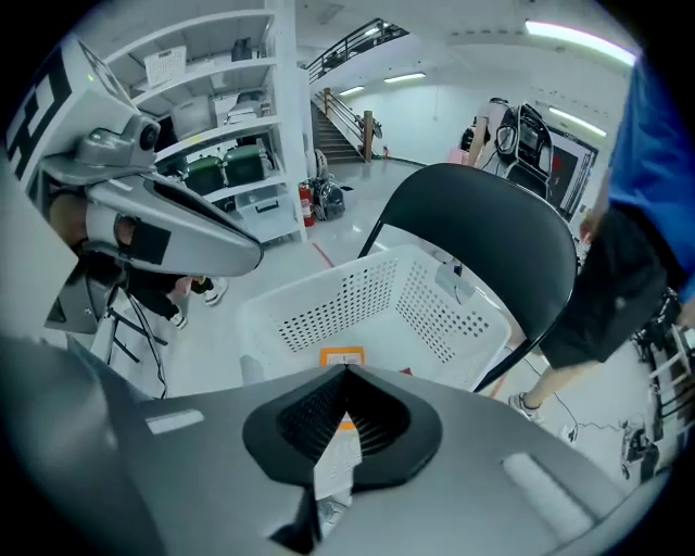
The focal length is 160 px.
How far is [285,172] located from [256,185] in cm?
51.1

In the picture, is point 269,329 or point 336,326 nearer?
point 269,329

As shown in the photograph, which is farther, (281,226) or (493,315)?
(281,226)

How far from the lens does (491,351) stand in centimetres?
18.1

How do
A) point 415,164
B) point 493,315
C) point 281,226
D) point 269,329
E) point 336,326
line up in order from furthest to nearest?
point 415,164, point 281,226, point 336,326, point 269,329, point 493,315

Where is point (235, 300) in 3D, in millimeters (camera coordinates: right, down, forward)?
(-798, 123, 1030)

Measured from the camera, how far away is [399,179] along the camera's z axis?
8.937 feet

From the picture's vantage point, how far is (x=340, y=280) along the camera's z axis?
296 mm

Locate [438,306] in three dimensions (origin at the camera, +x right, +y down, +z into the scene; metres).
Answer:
(0.184, 0.049, 0.310)

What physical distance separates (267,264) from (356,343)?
1165mm

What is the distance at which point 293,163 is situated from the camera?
50.75 inches

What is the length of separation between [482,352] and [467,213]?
0.250 metres

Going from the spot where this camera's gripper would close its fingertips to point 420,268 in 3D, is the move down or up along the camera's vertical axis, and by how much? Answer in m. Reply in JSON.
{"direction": "up", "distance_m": 0.082}

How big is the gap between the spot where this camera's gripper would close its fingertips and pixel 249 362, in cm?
13.5

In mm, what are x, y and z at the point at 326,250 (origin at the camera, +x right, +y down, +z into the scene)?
(-184, -280, 1387)

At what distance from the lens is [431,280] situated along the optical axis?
30.7 cm

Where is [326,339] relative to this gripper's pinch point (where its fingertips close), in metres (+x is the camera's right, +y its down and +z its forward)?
(-0.046, 0.085, 0.283)

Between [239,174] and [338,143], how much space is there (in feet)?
12.917

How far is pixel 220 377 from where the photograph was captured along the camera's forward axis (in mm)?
681

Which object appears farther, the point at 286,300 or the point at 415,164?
the point at 415,164

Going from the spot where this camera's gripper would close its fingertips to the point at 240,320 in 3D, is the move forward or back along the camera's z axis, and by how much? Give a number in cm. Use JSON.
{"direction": "forward", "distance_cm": 10.0}

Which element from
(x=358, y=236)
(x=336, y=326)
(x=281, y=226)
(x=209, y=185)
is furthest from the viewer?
(x=358, y=236)

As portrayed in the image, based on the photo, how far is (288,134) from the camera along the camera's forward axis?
1.091 meters

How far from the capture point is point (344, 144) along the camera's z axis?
138.36 inches

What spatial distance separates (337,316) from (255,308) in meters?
0.173

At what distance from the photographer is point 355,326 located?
419mm

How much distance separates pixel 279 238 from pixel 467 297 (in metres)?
1.630
